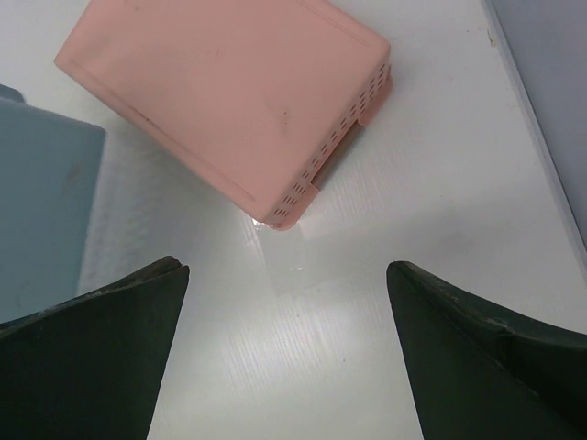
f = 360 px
In the real scene, the point at column 548, row 159 and the point at column 533, row 31 are separated by 144 millimetres, point to point.
The depth at the point at column 437, row 116 is 363 millimetres.
The vector from the point at column 548, row 122 to the point at column 214, row 89 has a length of 338 millimetres.
The camera is separated from the point at column 548, row 159 by 359 millimetres.
Measured from the camera, the closer of the point at column 548, row 122 and the point at column 508, row 323 is the point at column 508, row 323.
